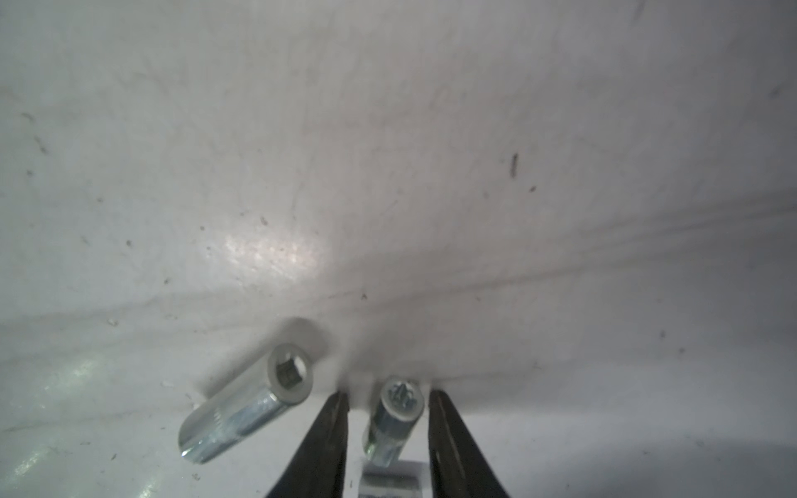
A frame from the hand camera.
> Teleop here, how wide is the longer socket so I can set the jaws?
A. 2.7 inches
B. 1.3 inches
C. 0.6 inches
C
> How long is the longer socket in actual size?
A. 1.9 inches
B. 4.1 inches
A
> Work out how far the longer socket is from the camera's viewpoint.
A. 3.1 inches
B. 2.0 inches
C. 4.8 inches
A
